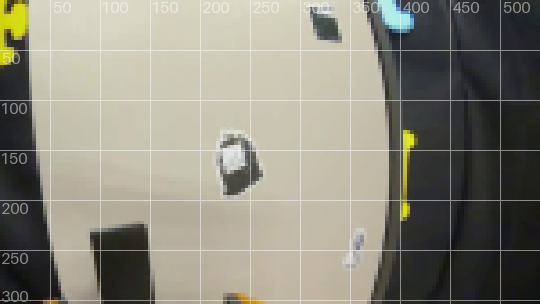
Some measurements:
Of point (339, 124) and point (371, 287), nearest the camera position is point (339, 124).
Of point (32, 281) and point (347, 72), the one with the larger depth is point (32, 281).
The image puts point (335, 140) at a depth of 32.0 cm.
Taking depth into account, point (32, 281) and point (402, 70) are 125.0 cm apart.
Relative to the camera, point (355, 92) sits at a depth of 33.2 cm.
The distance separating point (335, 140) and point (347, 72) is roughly 8.0 cm.
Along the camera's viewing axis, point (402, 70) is 89.8 cm out.
